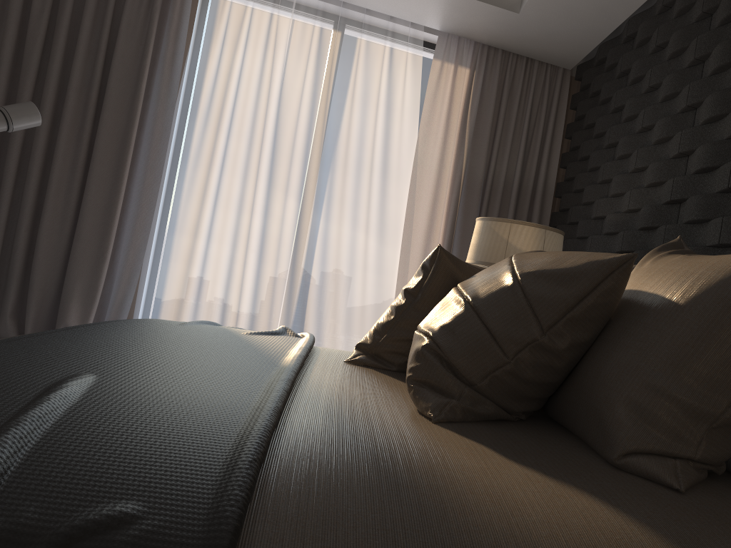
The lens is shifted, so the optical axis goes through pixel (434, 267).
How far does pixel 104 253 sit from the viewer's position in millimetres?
3383

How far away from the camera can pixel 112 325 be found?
170 cm

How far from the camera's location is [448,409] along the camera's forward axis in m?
1.24

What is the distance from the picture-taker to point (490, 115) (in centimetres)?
412

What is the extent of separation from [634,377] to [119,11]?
11.8 feet

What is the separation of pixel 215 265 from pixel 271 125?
3.02ft

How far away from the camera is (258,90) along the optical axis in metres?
3.75

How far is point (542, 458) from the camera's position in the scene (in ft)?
3.52

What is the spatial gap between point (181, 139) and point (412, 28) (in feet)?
5.28

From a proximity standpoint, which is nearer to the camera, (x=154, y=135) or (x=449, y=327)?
(x=449, y=327)

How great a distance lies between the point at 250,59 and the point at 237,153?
0.56m

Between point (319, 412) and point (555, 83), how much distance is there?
3688 millimetres

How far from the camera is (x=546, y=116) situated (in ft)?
14.2

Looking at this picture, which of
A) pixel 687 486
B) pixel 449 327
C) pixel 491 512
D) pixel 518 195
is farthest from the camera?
pixel 518 195

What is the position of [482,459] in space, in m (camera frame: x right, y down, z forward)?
(0.08, 0.31, 1.01)

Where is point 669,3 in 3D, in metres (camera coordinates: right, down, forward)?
(1.12, -1.25, 2.98)

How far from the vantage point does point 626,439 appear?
3.58ft

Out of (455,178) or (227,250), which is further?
(455,178)

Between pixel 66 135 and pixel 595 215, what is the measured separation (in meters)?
2.88

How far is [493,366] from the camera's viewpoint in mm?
1290

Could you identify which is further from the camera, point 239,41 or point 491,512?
point 239,41

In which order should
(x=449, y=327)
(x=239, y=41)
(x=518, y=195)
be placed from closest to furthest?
(x=449, y=327) < (x=239, y=41) < (x=518, y=195)

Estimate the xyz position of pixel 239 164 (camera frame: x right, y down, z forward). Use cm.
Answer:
(-116, -62, 374)
